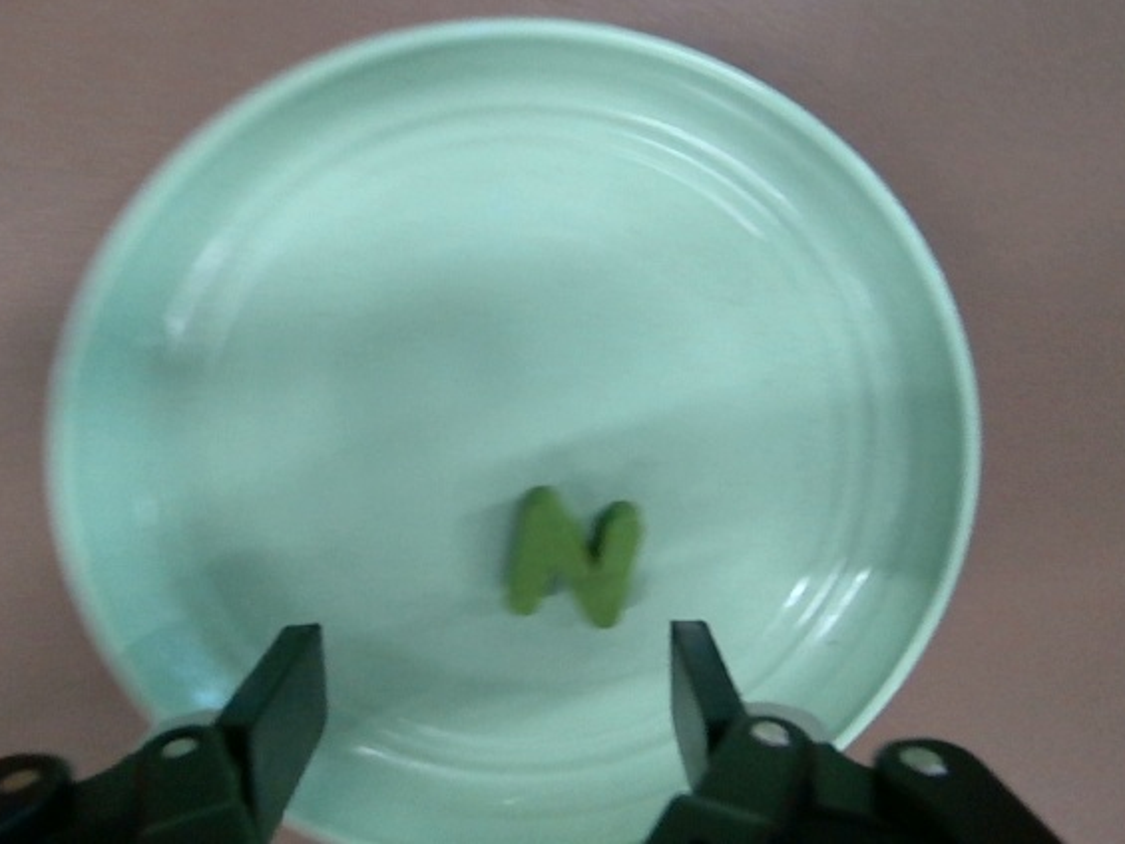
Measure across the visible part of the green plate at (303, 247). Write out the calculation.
Real size ≈ 19.5 cm
Edge pixels: (48, 431), (978, 431)
Apparent size = 978 − 48 = 930 px
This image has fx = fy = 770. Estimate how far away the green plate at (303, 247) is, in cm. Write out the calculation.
Distance = focal length × real size / apparent size = 770 × 19.5 / 930 = 16.1 cm
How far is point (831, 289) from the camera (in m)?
0.172
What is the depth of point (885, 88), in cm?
17.1
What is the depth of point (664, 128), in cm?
16.0
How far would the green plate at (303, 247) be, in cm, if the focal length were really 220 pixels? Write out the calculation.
Distance = focal length × real size / apparent size = 220 × 19.5 / 930 = 4.6 cm
